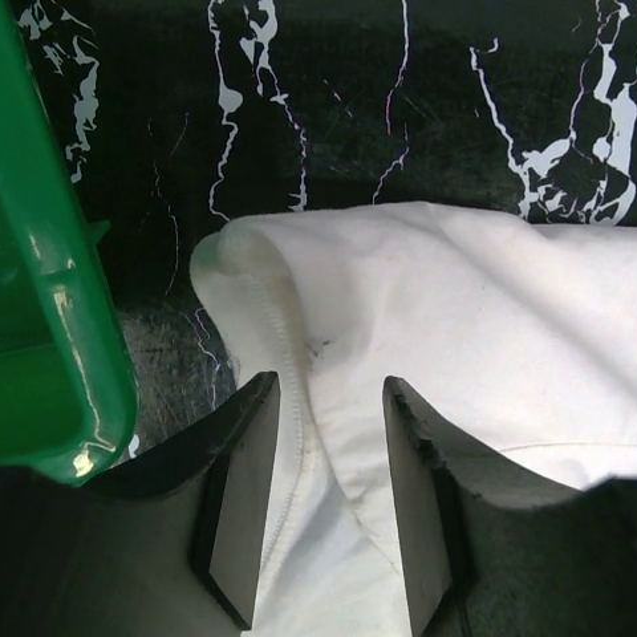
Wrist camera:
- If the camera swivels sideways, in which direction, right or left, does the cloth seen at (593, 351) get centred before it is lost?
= right
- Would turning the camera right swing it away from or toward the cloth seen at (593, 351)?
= toward
